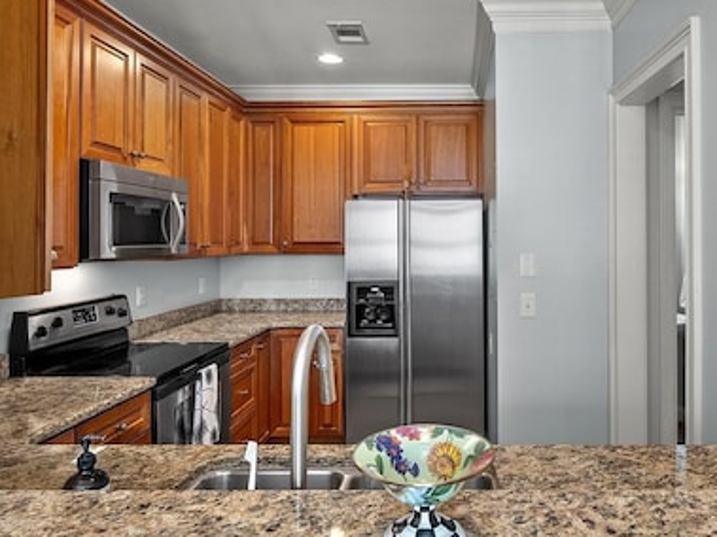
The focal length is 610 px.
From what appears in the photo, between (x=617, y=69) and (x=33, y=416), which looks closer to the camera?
(x=33, y=416)

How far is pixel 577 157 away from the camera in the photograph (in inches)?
106

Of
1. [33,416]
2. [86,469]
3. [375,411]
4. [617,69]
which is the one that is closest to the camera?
[86,469]

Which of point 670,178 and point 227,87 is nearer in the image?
point 670,178

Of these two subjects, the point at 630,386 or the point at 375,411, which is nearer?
the point at 630,386

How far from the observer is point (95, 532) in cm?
83

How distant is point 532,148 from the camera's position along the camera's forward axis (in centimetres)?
272

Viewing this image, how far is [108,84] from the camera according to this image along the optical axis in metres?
2.82

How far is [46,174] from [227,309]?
11.0ft

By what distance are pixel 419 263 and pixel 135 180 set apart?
5.34ft

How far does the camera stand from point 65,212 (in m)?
2.58

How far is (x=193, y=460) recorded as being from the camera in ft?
4.95

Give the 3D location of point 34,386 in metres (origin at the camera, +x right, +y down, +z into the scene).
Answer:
(-1.18, 0.43, 2.45)

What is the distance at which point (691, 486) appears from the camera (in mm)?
1174

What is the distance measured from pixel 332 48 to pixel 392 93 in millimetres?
906

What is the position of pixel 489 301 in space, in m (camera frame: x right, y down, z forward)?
(0.78, 0.19, 3.51)

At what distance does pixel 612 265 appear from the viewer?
2614 millimetres

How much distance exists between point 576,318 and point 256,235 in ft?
8.09

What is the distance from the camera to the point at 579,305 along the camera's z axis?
2.71m

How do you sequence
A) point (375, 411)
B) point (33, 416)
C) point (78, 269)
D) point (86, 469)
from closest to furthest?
point (86, 469) < point (33, 416) < point (78, 269) < point (375, 411)

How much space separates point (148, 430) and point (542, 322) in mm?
1697

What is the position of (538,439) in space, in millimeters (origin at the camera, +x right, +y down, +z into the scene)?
(835, 788, 2753)

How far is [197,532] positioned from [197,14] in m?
2.79
